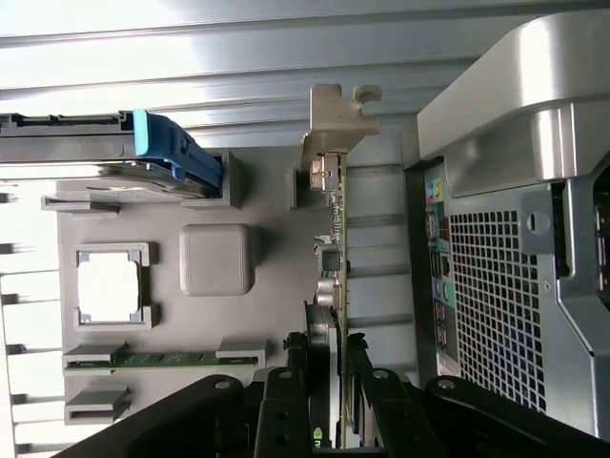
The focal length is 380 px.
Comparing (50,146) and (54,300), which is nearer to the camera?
(50,146)

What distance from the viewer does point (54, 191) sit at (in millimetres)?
189

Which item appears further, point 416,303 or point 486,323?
point 416,303

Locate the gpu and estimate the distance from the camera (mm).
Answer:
[331, 272], 158 mm

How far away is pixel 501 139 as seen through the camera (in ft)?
0.56

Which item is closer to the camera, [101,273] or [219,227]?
[219,227]

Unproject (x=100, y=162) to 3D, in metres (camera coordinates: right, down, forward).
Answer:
(-0.077, -0.027, 0.141)

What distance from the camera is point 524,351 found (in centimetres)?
17.2

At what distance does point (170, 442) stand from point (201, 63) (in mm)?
283

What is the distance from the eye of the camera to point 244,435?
0.319 ft

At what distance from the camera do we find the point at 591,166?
0.13m

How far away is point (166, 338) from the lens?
0.952ft

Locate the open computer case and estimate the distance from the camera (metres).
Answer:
(496, 316), 0.191 metres

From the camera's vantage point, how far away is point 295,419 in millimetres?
83

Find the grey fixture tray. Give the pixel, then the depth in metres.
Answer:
(277,287), 0.291 metres

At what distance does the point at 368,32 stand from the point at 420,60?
0.154 feet

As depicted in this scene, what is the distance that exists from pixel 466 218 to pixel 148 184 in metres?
0.18

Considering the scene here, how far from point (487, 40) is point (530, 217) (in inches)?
8.39

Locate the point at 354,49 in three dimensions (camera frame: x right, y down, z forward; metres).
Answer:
(0.040, -0.146, 0.294)

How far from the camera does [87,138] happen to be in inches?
5.46
